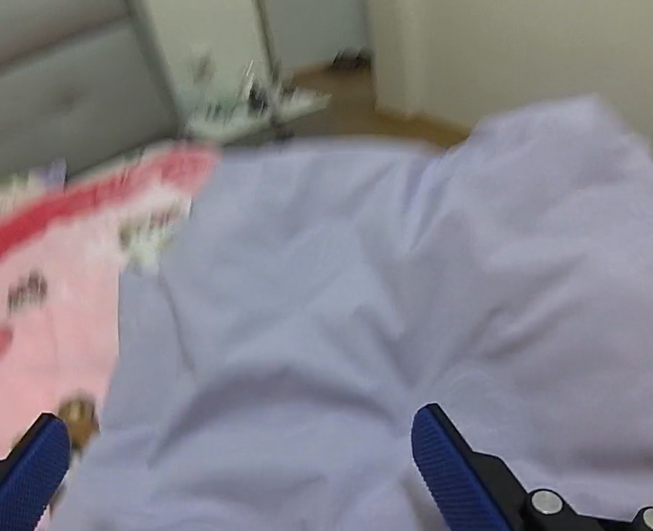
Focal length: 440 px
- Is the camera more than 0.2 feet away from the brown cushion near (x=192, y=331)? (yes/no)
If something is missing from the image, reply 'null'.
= null
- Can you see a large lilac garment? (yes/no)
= yes
